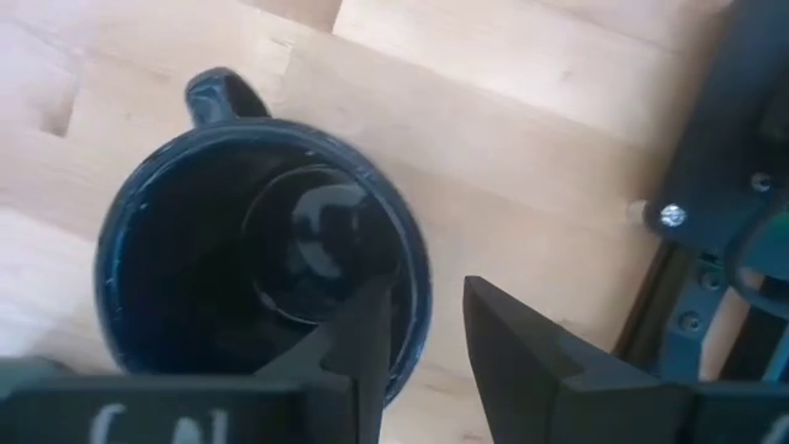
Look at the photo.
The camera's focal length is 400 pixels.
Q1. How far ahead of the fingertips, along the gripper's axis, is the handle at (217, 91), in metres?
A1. Estimated 0.035 metres.

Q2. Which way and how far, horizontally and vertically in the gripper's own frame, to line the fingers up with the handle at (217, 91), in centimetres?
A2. You'd move 6.6 centimetres to the left and 5.0 centimetres up.

